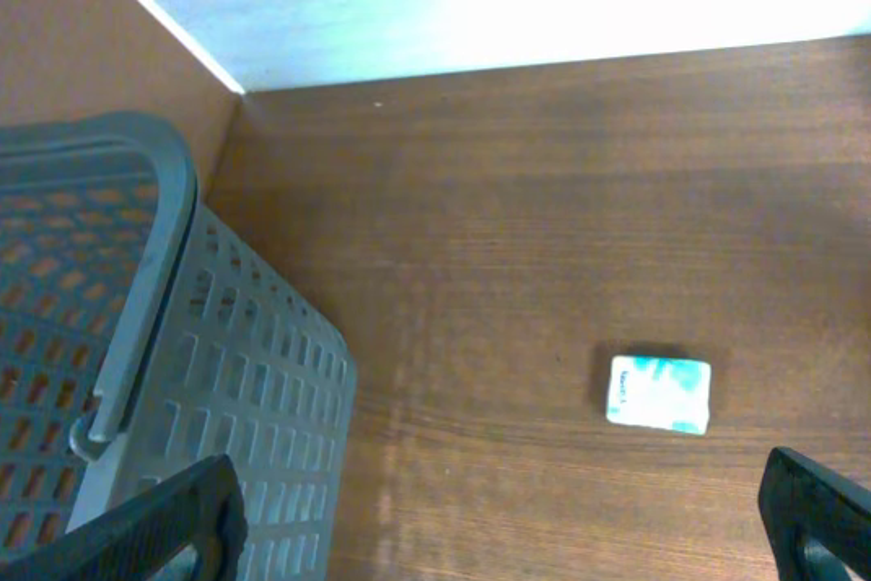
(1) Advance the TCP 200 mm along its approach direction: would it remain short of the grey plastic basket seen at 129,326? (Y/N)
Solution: N
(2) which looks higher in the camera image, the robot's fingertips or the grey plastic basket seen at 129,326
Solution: the grey plastic basket seen at 129,326
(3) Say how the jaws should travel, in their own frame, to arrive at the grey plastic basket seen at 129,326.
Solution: 165 mm to the left, 42 mm down and 130 mm forward
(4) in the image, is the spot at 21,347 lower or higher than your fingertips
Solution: higher
